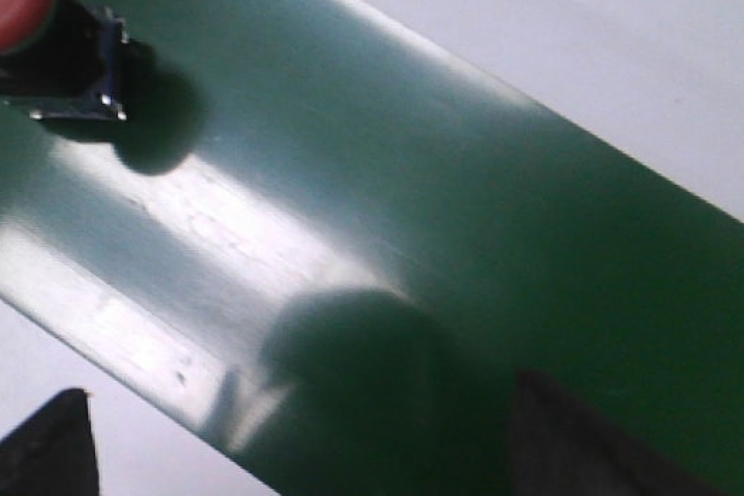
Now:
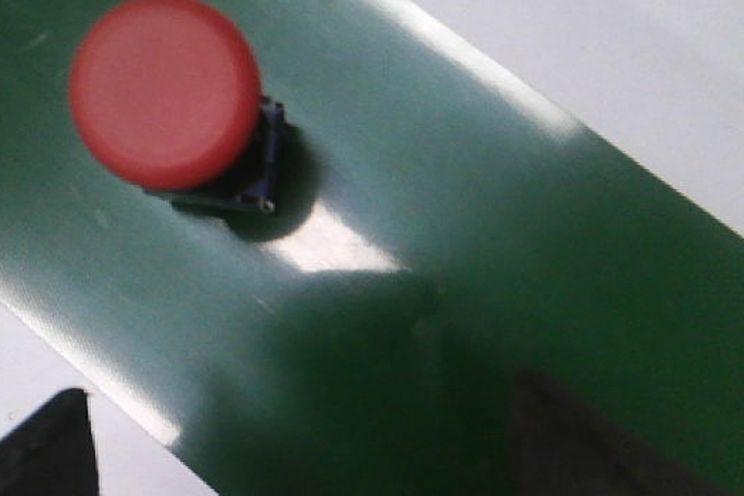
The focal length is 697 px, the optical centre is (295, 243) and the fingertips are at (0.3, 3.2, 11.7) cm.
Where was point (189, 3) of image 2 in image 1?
out of view
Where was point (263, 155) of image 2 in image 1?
[95, 51]
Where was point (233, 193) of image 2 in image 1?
[77, 91]
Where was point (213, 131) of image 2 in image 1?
[11, 2]
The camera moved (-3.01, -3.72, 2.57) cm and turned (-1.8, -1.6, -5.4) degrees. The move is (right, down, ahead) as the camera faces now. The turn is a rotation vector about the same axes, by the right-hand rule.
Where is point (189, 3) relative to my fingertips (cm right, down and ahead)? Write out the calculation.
Same point in image 1: out of view, so can't triangulate
Depth by eye ≈ 11.1 cm
Right of the camera = (x - centre x) · depth / focal length = (189 - 295) · 11.1 / 697 = -1.7 cm
Down from the camera = (y - centre y) · depth / focal length = (3 - 243) · 11.1 / 697 = -3.8 cm
From the fingertips = (right, down, depth) - fingertips = (-1.7, -3.8, 11.1) - (0.3, 3.2, 11.7) = (-2.0, -7.0, -0.6) cm
Would the fingertips close on that exact spot? no
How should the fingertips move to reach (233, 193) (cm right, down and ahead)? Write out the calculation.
Same point in image 1: (77, 91)
Lens distortion: small
Without the rotation = (77, 91) rotated by (1.8, 1.6, 5.4) degrees = (113, 50)
Disparity in y = 50 - 193 = -143 px
Pixels from centre = 50 - 243 = -193 px
Depth = (focal length · move down - pixels from centre · move ahead) / disparity = (697 · (-3.72) - (-193) · 2.57) / (-143) = (-2592.84 - (-496.01)) / (-143) = -2096.83 / (-143) = 14.7 cm
Right of the camera = (x - centre x) · depth / focal length = (233 - 295) · 14.7 / 697 = -1.3 cm
Down from the camera = (y - centre y) · depth / focal length = (193 - 243) · 14.7 / 697 = -1.1 cm
From the fingertips = (right, down, depth) - fingertips = (-1.3, -1.1, 14.7) - (0.3, 3.2, 11.7) = (-1.6, -4.3, 3.0) cm
Would the fingertips close on that exact spot? no
